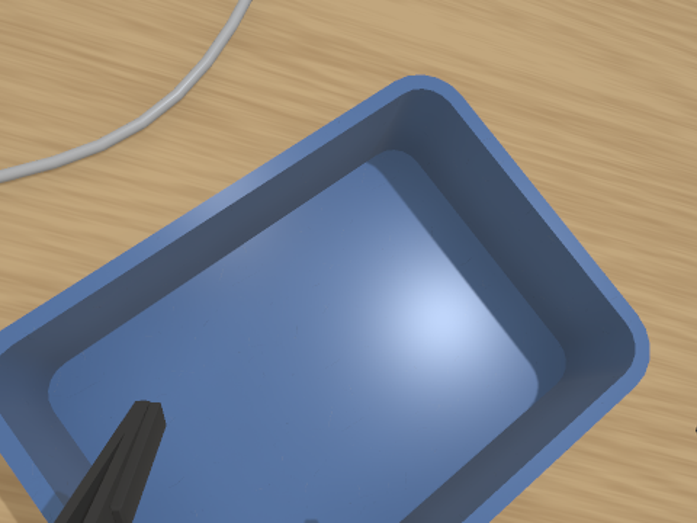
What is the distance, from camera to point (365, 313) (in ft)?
1.045

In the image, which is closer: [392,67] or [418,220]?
[418,220]

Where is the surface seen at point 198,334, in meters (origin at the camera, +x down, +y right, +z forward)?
(0.033, -0.068, 0.307)

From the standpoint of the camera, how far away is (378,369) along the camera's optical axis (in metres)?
0.313

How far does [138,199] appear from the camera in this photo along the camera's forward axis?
0.321 meters

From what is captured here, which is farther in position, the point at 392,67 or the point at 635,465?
the point at 392,67

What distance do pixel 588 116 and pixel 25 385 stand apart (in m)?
0.306

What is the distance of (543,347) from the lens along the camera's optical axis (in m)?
0.325

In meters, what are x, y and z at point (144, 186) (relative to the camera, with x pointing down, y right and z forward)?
(-0.036, -0.097, 0.323)

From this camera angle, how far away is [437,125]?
0.299 m

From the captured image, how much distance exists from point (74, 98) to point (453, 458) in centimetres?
25.0

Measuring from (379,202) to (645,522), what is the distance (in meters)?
0.203

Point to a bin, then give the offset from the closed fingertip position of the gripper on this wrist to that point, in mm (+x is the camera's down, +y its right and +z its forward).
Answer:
(330,336), offset (6, -24, 190)

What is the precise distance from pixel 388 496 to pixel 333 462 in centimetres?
2.9

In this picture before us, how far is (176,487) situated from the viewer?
29.0 cm

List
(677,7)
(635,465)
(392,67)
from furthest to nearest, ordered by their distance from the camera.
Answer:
(677,7) > (392,67) > (635,465)

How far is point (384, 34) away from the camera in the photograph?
0.360 m

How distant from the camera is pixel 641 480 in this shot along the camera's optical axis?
0.318 m
